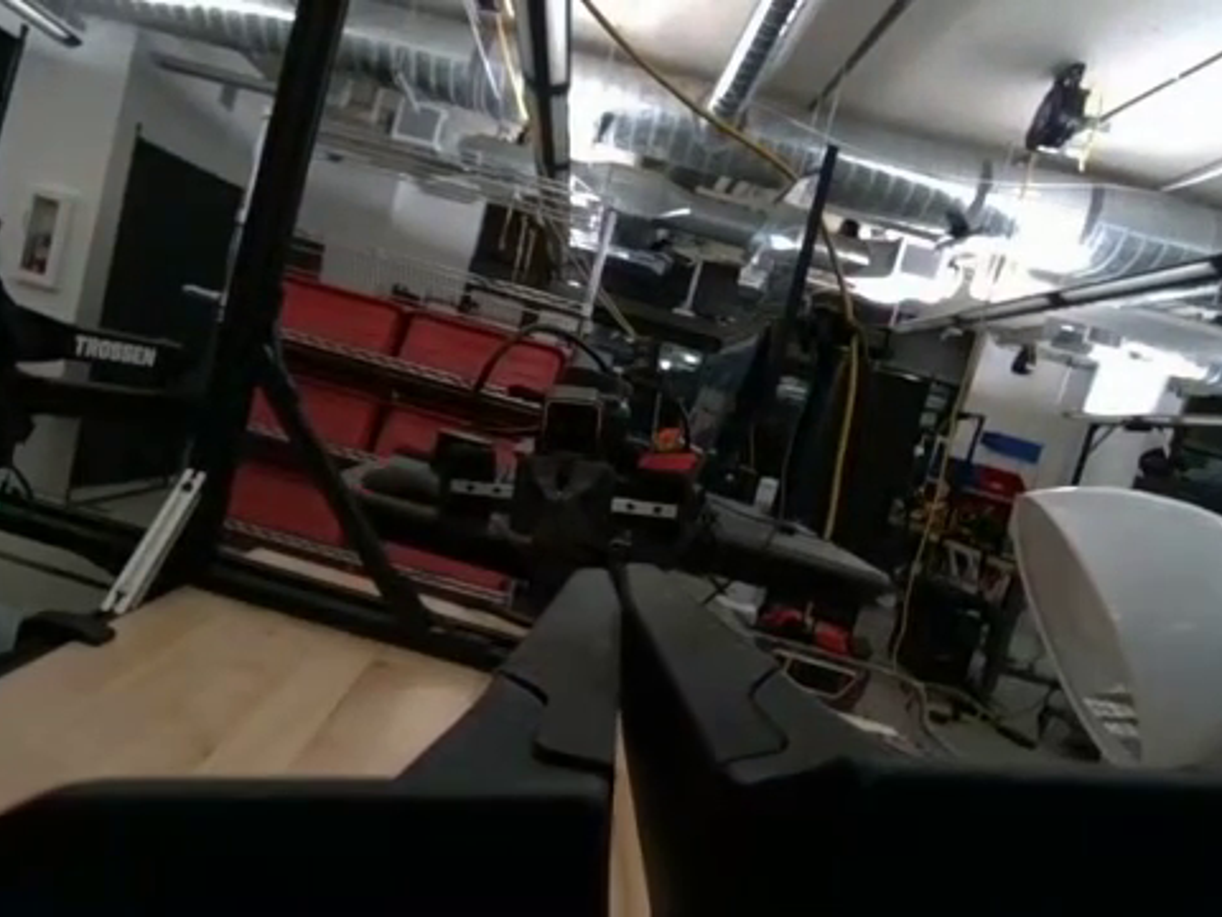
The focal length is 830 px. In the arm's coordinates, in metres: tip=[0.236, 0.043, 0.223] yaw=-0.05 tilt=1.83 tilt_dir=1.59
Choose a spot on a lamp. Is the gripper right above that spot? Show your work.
Lamp: at (1164, 597)
Spot straight below the gripper: below the image
Error right in the image: about 0.251 m
Error up in the image: about 0.215 m
Image right, in the arm's axes = (cos(yaw), sin(yaw)) = (cos(-0.05), sin(-0.05)) = (0.999, -0.050)
Image up, in the arm's axes = (-sin(yaw), cos(yaw)) = (0.050, 0.999)
Move = error right * image right + error up * image up = 0.251 * (0.999, -0.050) + 0.215 * (0.050, 0.999) = (0.261, 0.202) m
Goal = tip + move = (0.236, 0.043) + (0.261, 0.202) = (0.497, 0.245) m
Distance to move = sqrt(0.261^2 + 0.202^2) = 0.330 m
Lined up (within 0.02 m)? 0.330 >= 0.02, so no
